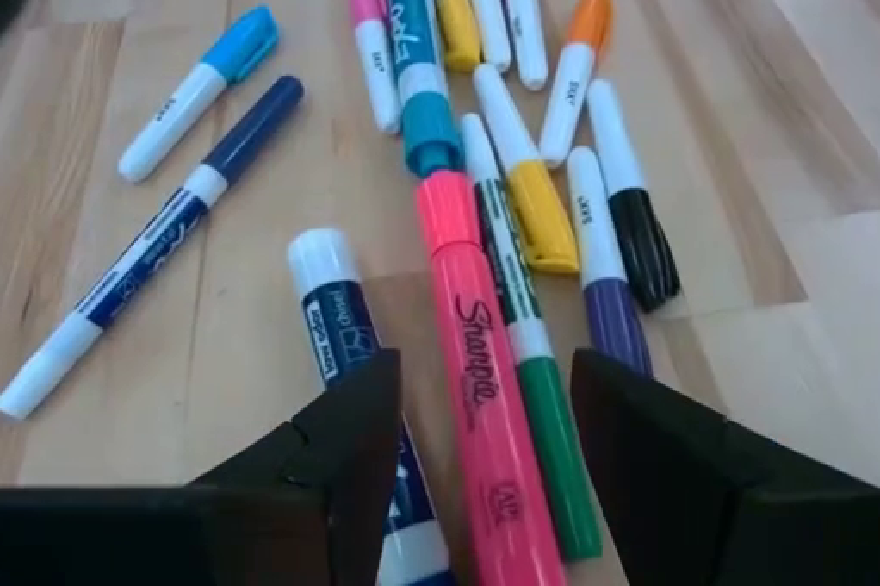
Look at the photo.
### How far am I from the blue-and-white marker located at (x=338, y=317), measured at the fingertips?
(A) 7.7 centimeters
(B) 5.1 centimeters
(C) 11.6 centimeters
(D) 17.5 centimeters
B

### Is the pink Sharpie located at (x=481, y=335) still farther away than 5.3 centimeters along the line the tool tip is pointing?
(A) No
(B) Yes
A

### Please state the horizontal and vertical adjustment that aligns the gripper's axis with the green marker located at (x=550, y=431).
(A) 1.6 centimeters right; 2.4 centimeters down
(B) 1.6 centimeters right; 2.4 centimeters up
A

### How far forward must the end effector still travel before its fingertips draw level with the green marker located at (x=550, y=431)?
1.7 centimeters

